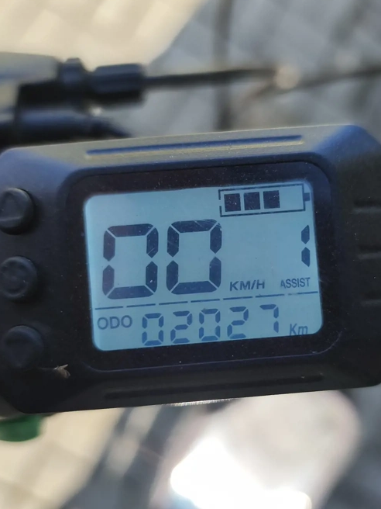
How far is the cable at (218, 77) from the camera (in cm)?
15.9
